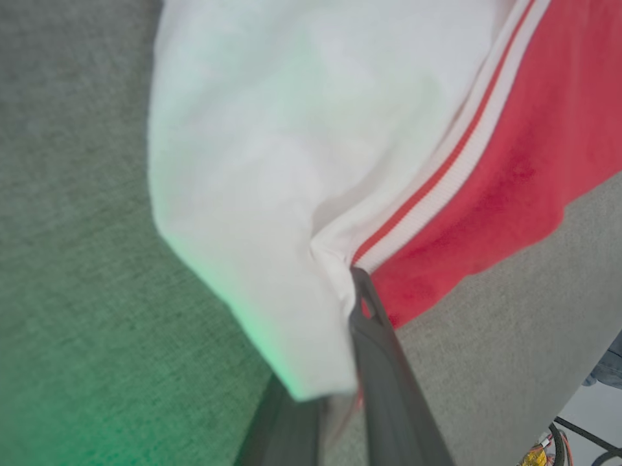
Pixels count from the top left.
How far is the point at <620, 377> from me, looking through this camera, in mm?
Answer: About 521 mm.
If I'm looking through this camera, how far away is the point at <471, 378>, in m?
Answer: Close to 0.126 m.
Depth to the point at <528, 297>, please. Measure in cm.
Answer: Looks like 14.1 cm.
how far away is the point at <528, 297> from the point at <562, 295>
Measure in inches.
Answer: Close to 1.5 in.
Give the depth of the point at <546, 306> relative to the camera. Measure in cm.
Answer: It's roughly 15.1 cm from the lens.
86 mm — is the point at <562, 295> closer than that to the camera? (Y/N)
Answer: N
